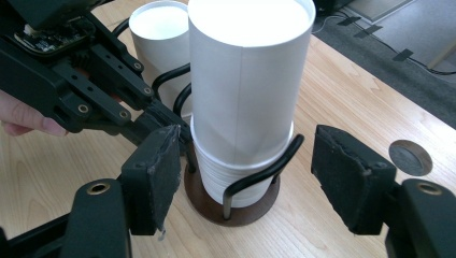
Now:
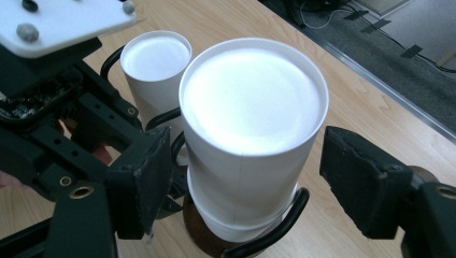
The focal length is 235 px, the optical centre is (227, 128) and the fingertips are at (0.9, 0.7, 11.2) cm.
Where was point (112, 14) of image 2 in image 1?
out of view
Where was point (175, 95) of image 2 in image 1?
[178, 56]
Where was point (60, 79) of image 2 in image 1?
[76, 26]
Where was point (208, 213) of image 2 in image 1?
[209, 154]
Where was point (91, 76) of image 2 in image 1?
[103, 30]
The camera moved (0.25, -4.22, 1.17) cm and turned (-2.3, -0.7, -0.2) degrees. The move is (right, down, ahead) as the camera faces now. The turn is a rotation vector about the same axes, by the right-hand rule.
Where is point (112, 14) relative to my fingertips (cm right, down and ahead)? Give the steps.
Match in image 1: out of view, so can't triangulate
Estimated depth: about 10.9 cm
Right of the camera = (x - centre x) * depth / focal length = (112 - 227) * 10.9 / 235 = -5.3 cm
Down from the camera = (y - centre y) * depth / focal length = (14 - 128) * 10.9 / 235 = -5.3 cm
Offset = (right, down, depth) - fingertips = (-5.3, -5.3, 10.9) - (0.9, 0.7, 11.2) = (-6.2, -6.0, -0.3) cm
Would closing now pinch that exact spot? no
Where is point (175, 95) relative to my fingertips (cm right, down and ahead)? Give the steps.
Match in image 1: (178, 56)
Lens distortion: small
Corrected for the turn = (178, 56) rotated by (2.3, 0.7, 0.2) degrees = (181, 46)
Disparity in y = 46 - 95 = -49 px
Pixels from centre = 46 - 128 = -82 px
Depth = (focal length * move down - pixels from centre * move ahead) / disparity = (235 * (-4.22) - (-82) * 1.17) / (-49) = (-991.7 - (-95.94)) / (-49) = -895.76 / (-49) = 18.3 cm
Right of the camera = (x - centre x) * depth / focal length = (175 - 227) * 18.3 / 235 = -4.0 cm
Down from the camera = (y - centre y) * depth / focal length = (95 - 128) * 18.3 / 235 = -2.6 cm
Offset = (right, down, depth) - fingertips = (-4.0, -2.6, 18.3) - (0.9, 0.7, 11.2) = (-4.9, -3.3, 7.1) cm
Would closing now pinch that exact spot? no
